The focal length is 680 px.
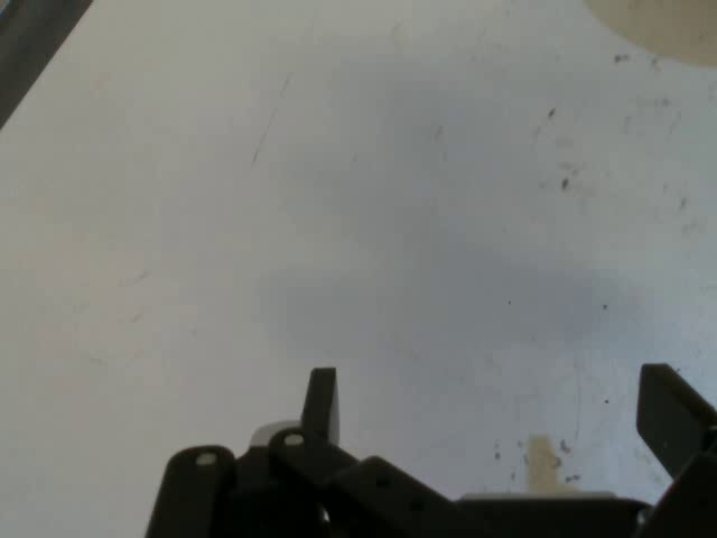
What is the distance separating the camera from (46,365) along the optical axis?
1.093 feet

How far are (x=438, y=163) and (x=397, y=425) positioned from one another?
0.125 meters

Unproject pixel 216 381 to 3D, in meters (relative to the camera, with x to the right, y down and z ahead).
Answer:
(-0.065, 0.051, 0.312)

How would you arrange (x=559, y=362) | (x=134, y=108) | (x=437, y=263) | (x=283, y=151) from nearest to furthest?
(x=559, y=362)
(x=437, y=263)
(x=283, y=151)
(x=134, y=108)

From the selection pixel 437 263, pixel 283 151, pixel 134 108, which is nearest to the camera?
pixel 437 263

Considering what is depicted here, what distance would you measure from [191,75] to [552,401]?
25.3 centimetres

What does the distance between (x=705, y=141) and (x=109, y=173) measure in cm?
29.2

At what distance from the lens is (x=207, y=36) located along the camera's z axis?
380 millimetres

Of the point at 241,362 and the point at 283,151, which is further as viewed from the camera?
the point at 283,151

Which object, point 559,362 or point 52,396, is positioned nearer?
point 559,362

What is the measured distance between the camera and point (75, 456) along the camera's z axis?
315mm

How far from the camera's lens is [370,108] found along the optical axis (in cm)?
34.3

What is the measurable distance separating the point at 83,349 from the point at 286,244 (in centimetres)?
11.1

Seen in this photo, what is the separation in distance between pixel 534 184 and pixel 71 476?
0.822 feet

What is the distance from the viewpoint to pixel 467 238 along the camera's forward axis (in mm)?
309

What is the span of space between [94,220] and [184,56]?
0.341 feet

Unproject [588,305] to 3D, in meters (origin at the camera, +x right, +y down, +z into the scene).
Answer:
(0.097, 0.015, 0.287)

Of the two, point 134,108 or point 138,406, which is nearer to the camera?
point 138,406

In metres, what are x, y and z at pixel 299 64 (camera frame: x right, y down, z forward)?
(-0.031, -0.109, 0.361)

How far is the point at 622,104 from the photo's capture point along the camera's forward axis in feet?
1.030

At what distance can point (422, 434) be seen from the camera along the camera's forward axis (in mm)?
285

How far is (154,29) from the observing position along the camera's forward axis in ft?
1.278

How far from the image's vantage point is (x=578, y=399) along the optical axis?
0.276m
